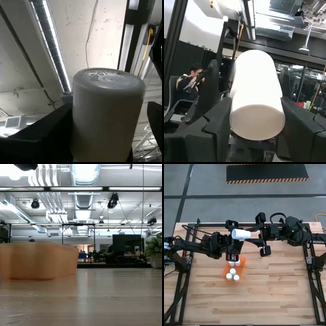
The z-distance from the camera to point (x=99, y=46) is 2.34 metres.
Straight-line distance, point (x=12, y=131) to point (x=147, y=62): 3.30 metres.
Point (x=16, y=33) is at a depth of 2.13 metres.
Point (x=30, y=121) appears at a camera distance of 3.65 metres.
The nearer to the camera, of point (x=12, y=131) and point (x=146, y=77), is point (x=146, y=77).
